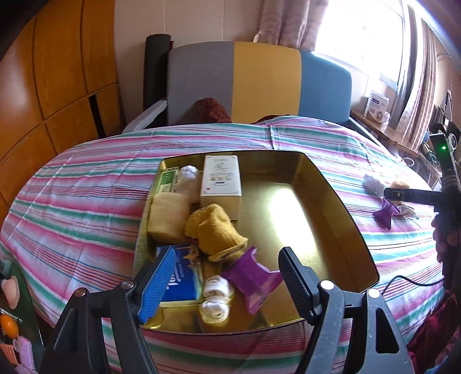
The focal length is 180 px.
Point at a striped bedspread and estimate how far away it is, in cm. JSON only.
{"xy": [85, 244], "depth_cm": 22.3}
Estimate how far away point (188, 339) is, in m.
0.147
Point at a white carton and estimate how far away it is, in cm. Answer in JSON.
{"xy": [221, 187], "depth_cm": 23.1}
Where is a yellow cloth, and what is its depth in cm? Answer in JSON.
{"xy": [209, 225], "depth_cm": 18.3}
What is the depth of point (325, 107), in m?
0.821
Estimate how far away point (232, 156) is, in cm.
28.2
